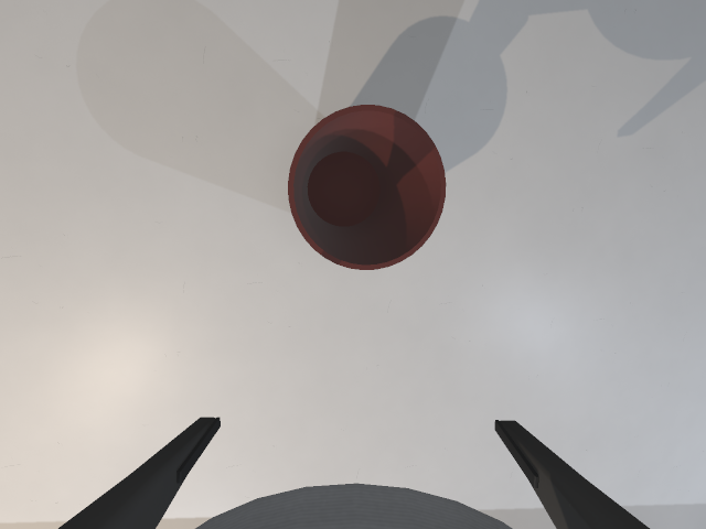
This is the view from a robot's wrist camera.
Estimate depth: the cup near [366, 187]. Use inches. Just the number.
11.2
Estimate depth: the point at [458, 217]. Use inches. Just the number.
12.1
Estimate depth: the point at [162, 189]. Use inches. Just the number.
10.2
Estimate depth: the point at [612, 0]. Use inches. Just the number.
11.6
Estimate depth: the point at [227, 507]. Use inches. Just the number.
12.6
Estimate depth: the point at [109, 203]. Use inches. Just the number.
10.1
